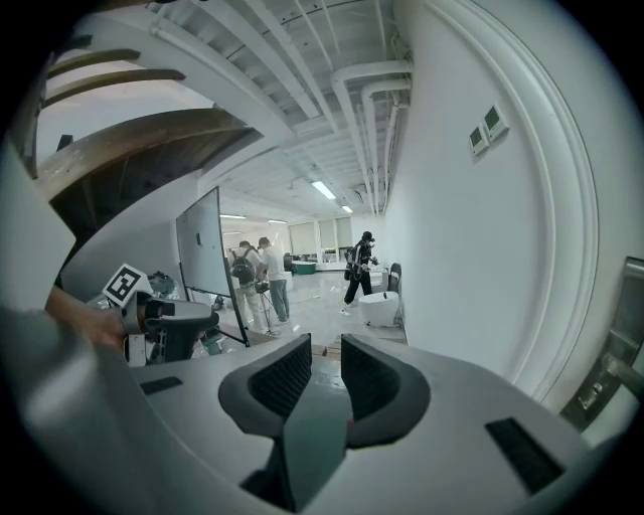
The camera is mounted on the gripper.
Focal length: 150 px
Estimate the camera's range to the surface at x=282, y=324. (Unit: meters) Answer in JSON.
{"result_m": 2.701}

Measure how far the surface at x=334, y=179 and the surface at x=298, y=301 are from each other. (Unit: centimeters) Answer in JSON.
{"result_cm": 298.4}

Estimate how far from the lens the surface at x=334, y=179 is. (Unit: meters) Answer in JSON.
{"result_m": 2.967}

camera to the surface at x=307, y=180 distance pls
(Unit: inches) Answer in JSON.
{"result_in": 105.2}

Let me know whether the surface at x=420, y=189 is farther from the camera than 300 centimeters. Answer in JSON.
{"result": false}

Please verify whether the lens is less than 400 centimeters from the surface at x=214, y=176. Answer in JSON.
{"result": true}

